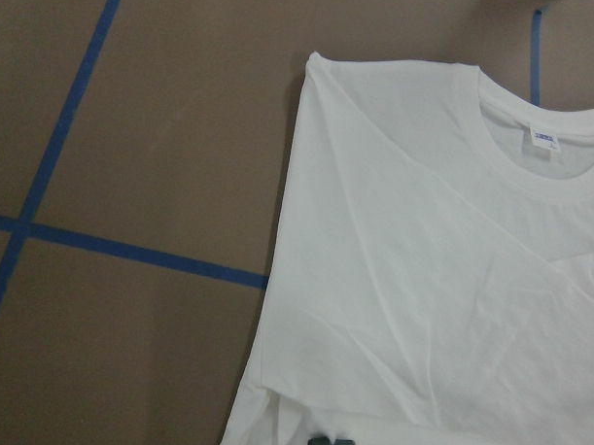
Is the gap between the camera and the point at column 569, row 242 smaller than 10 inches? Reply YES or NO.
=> NO
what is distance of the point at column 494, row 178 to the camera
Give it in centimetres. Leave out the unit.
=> 40.4
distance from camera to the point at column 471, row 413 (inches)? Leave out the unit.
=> 13.1
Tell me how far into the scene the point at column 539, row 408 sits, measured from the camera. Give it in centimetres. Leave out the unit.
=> 34.4
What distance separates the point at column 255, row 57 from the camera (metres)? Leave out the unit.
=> 0.389
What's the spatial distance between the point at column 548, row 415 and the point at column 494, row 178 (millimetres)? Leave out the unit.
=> 198
